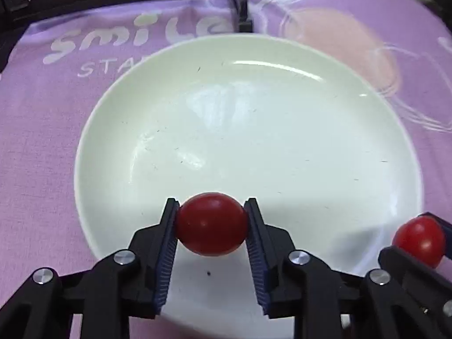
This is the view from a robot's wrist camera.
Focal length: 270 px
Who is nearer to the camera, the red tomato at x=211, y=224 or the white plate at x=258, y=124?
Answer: The red tomato.
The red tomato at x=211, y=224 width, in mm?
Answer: 29 millimetres.
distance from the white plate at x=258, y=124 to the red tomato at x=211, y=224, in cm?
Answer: 13 centimetres.
